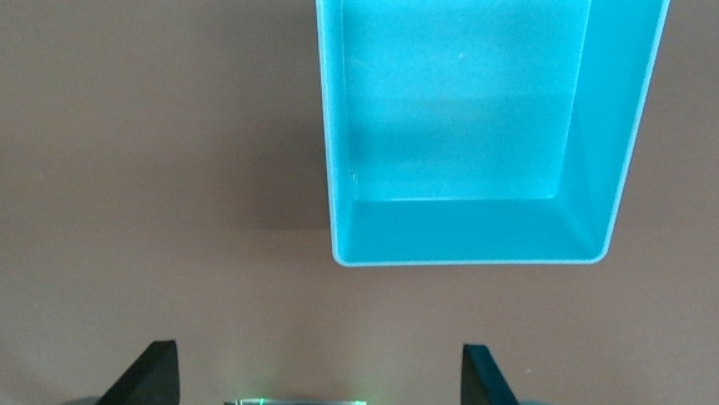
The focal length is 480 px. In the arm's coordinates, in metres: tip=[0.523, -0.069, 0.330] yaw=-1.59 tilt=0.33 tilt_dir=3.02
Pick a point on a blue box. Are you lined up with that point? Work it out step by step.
Blue box: pixel (493, 9)
Where the gripper would land: (351, 95)
Offset right in the image ≈ 0.127 m
Offset up in the image ≈ 0.078 m
Image right, in the arm's axes = (cos(yaw), sin(yaw)) = (cos(-1.59), sin(-1.59)) = (-0.019, -1.000)
Image up, in the arm's axes = (-sin(yaw), cos(yaw)) = (1.000, -0.019)
Move = offset right · image right + offset up · image up = 0.127 · (-0.019, -1.000) + 0.078 · (1.000, -0.019) = (0.076, -0.128) m
Target = tip + move = (0.523, -0.069) + (0.076, -0.128) = (0.599, -0.197) m
Length of the move = √(0.076² + (-0.128)²) = 0.149 m
Lined up (within 0.02 m)? 0.149 ≥ 0.02, so no
